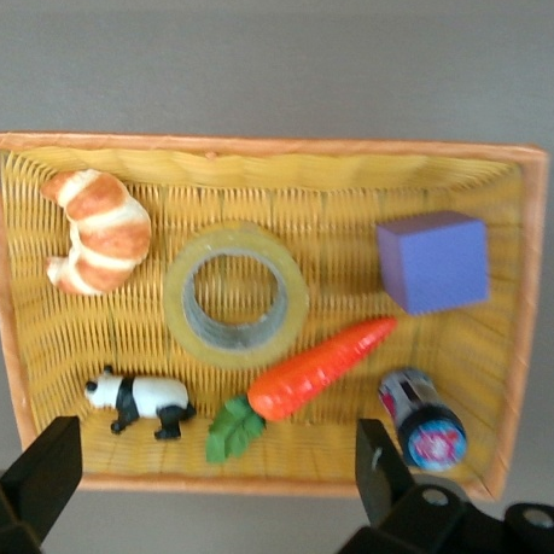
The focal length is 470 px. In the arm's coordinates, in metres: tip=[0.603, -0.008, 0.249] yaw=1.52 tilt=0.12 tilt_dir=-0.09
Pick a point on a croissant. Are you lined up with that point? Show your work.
Croissant: at (108, 221)
Where the gripper would land: (237, 280)
Error right in the picture ≈ -0.093 m
Error up in the picture ≈ 0.059 m
Picture right, in the arm's axes = (cos(yaw), sin(yaw)) = (cos(1.52), sin(1.52)) = (0.051, 0.999)
Picture up, in the arm's axes = (-sin(yaw), cos(yaw)) = (-0.999, 0.051)
Move = error right × picture right + error up × picture up = -0.093 × (0.051, 0.999) + 0.059 × (-0.999, 0.051) = (-0.064, -0.090) m
New position = tip + move = (0.603, -0.008) + (-0.064, -0.090) = (0.539, -0.098) m
Length of the move = √((-0.064)² + (-0.090)²) = 0.110 m
Lined up (within 0.02 m)? 0.110 ≥ 0.02, so no
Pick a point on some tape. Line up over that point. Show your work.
Tape: at (245, 345)
Where the gripper would land: (237, 280)
Error right in the picture ≈ 0.006 m
Error up in the picture ≈ -0.044 m
Picture right, in the arm's axes = (cos(yaw), sin(yaw)) = (cos(1.52), sin(1.52)) = (0.051, 0.999)
Picture up, in the arm's axes = (-sin(yaw), cos(yaw)) = (-0.999, 0.051)
Move = error right × picture right + error up × picture up = 0.006 × (0.051, 0.999) + (-0.044) × (-0.999, 0.051) = (0.044, 0.004) m
New position = tip + move = (0.603, -0.008) + (0.044, 0.004) = (0.647, -0.004) m
Length of the move = √(0.044² + 0.004²) = 0.044 m
Lined up to begin with (within 0.02 m)? 0.044 ≥ 0.02, so no
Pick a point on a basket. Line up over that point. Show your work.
Basket: at (320, 192)
Where the gripper would land: (237, 280)
Error right in the picture ≈ 0.070 m
Error up in the picture ≈ 0.076 m
Picture right, in the arm's axes = (cos(yaw), sin(yaw)) = (cos(1.52), sin(1.52)) = (0.051, 0.999)
Picture up, in the arm's axes = (-sin(yaw), cos(yaw)) = (-0.999, 0.051)
Move = error right × picture right + error up × picture up = 0.070 × (0.051, 0.999) + 0.076 × (-0.999, 0.051) = (-0.072, 0.074) m
New position = tip + move = (0.603, -0.008) + (-0.072, 0.074) = (0.531, 0.066) m
Length of the move = √((-0.072)² + 0.074²) = 0.103 m
Lined up to begin with (within 0.02 m)? 0.103 ≥ 0.02, so no
